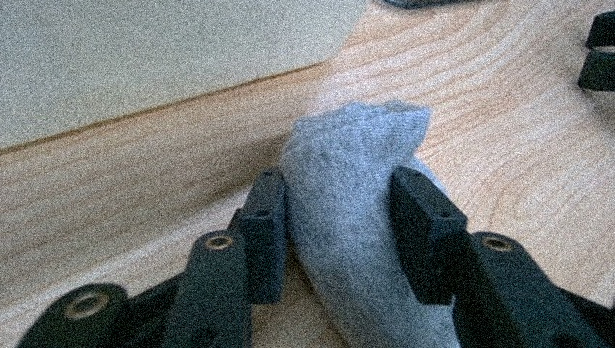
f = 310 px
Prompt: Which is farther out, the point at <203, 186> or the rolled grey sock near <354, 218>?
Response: the point at <203, 186>

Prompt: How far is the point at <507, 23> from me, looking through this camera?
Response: 8.4 in

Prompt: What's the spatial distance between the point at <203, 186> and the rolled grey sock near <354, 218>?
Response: 2.1 in

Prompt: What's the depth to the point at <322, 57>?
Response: 5.4 in

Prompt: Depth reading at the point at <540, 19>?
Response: 9.1 in

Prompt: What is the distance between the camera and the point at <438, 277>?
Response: 2.8 in

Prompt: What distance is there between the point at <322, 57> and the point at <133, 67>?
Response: 3.1 in

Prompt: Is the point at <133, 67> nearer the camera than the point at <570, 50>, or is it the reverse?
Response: the point at <133, 67>

